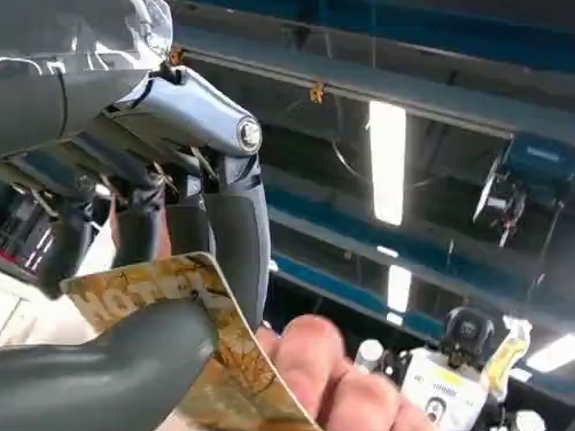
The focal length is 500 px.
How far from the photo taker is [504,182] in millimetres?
2167

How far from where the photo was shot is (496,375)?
185.7cm

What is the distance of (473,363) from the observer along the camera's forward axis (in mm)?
1952

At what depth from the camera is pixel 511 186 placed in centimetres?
216.0

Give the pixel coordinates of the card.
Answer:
(245,368)
